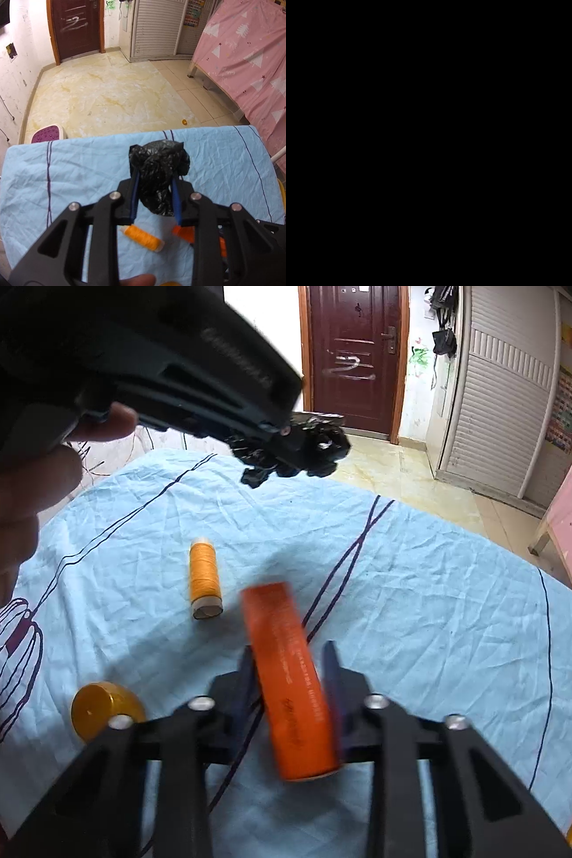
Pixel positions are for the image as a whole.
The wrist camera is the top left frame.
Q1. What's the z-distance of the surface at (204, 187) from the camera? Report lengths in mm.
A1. 183 mm

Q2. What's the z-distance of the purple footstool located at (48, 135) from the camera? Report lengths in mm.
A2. 926 mm

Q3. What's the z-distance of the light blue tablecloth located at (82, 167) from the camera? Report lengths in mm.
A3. 185 mm

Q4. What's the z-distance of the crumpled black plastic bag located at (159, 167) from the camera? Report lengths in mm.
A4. 101 mm

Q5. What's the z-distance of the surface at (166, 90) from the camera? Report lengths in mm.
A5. 1468 mm

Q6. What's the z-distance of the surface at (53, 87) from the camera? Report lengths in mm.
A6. 1423 mm

